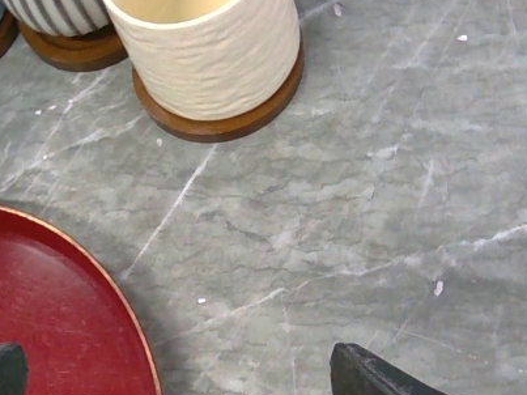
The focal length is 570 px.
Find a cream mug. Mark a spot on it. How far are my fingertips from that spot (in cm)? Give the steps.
Where the fingertips would meet: at (176, 355), depth ≈ 14.9 cm
Cream mug: at (203, 38), depth ≈ 27.5 cm
Ahead = object depth - fingertip depth = 27.5 - 14.9 = 12.6 cm
Right of the fingertips ≈ 0.8 cm
Down from the fingertips ≈ -13.8 cm
Distance = √(ahead² + right² + down²) = √(12.6² + 0.8² + (-13.8)²) = 18.7 cm
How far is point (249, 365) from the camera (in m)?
0.31
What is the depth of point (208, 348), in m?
0.32
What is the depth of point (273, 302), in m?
0.32
